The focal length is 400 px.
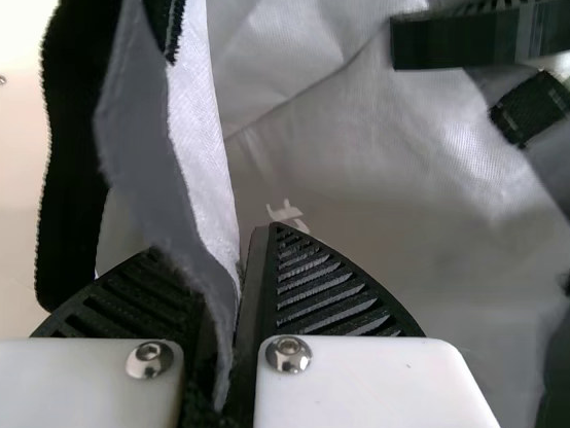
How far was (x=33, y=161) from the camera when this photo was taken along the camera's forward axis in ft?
1.535

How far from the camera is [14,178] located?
17.75 inches

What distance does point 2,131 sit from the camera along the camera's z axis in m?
0.469

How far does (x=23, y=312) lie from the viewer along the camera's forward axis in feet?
1.304

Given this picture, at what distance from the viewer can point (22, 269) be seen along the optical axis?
0.414 meters

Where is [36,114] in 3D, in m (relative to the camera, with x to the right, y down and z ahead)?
(-0.317, -0.127, 0.493)

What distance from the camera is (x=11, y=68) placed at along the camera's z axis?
1.667ft

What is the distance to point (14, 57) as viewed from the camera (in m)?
0.517

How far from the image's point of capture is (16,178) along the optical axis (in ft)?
1.482

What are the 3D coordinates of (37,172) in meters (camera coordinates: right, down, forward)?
(-0.295, -0.050, 0.465)

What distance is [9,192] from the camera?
1.449 ft
